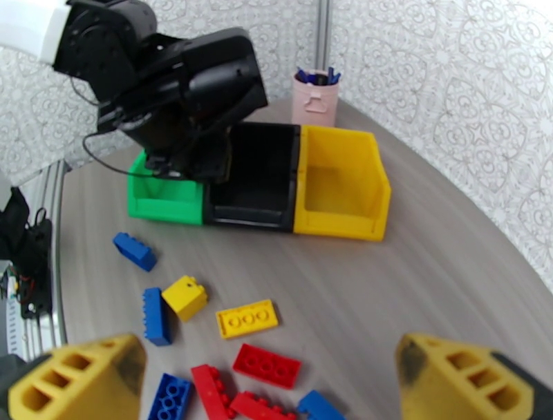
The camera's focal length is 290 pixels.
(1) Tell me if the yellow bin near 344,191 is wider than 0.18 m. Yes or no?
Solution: no
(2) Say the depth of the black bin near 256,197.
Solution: That's 0.449 m.
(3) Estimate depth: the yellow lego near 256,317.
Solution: 0.311 m or so.
